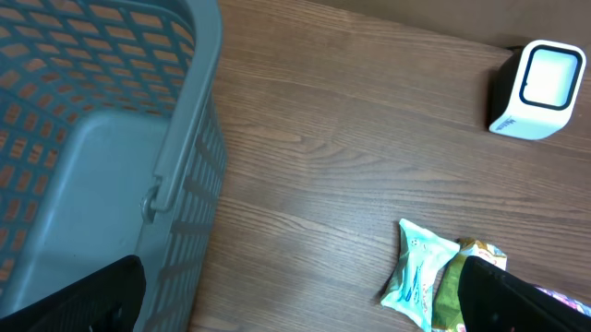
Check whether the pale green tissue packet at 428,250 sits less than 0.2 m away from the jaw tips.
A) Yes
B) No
B)

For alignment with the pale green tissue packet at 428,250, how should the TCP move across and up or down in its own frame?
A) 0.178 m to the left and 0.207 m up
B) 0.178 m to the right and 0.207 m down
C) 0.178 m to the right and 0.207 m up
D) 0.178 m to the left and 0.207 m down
B)

